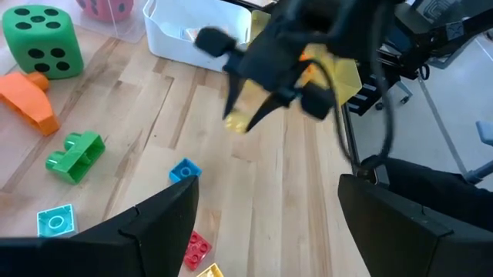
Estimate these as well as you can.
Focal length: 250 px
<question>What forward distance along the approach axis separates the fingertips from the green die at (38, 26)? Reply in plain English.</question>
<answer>The gripper's remaining advance to be level with the green die at (38, 26) is 28.1 cm.</answer>
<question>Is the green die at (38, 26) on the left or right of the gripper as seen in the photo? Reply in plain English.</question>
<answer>The green die at (38, 26) lies to the gripper's left.</answer>
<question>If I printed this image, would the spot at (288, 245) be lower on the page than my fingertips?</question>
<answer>Yes.</answer>
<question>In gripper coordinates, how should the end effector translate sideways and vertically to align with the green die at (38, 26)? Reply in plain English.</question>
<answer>Aligning the claw with the green die at (38, 26) in gripper coordinates takes 30.4 cm left and 8.8 cm up.</answer>
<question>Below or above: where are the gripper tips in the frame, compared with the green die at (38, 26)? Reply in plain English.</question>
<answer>The gripper tips appear below the green die at (38, 26) in the frame.</answer>
